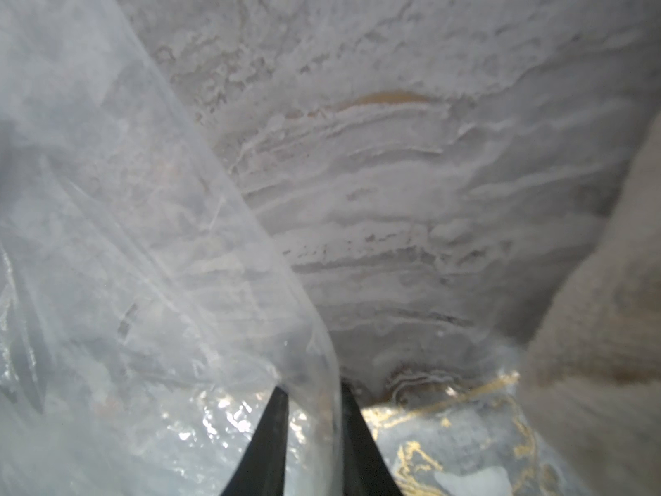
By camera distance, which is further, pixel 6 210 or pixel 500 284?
pixel 6 210

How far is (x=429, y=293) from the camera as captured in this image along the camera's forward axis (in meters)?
0.079

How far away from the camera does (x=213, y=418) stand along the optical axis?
0.334ft

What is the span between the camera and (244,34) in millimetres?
73

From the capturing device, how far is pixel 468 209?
0.235 ft

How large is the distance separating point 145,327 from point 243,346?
0.037 meters

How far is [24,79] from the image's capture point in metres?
0.083

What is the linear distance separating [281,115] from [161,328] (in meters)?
0.079

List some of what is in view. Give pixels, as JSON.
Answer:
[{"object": "towel", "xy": [637, 301]}]

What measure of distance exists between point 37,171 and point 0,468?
15.1cm

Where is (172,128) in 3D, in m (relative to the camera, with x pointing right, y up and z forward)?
(-0.048, 0.034, 0.082)

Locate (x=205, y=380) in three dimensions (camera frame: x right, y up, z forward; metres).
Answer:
(-0.046, -0.044, 0.099)

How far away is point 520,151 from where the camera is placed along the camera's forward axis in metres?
0.066

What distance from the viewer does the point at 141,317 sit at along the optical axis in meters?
0.096

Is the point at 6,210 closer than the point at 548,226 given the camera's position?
No

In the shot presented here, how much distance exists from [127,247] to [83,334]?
0.142 feet

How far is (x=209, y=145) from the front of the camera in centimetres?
8.1
